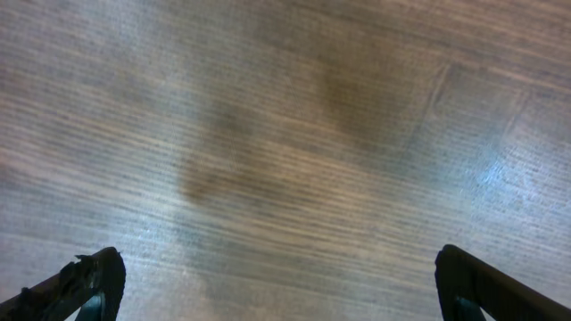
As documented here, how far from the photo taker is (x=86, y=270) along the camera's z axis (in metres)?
0.077

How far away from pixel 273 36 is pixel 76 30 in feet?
0.243

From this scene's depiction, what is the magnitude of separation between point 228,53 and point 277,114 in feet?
0.098

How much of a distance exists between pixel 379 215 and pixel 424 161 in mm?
31

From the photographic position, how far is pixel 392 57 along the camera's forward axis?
0.114 metres

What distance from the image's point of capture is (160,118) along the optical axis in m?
0.117

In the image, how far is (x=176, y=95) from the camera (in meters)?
0.115

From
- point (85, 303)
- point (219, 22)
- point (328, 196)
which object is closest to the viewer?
point (85, 303)

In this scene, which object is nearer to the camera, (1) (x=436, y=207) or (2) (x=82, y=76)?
(2) (x=82, y=76)

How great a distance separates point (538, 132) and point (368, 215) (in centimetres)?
8.2

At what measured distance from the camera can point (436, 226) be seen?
0.136 m

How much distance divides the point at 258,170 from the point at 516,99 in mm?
113

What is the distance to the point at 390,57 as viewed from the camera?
0.114m

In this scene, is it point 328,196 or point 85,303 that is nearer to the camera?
point 85,303

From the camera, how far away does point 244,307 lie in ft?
0.477

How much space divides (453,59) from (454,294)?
88mm

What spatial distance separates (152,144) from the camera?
0.395 ft

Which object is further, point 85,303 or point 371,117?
point 371,117

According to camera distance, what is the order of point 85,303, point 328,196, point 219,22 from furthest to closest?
point 328,196
point 219,22
point 85,303

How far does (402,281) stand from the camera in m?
0.144

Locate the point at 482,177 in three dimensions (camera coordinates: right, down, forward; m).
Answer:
(0.088, 0.008, 0.130)

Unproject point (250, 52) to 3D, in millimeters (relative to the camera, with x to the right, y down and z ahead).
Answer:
(-14, -42, 112)

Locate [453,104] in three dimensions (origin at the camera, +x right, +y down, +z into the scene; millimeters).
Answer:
(70, -24, 120)
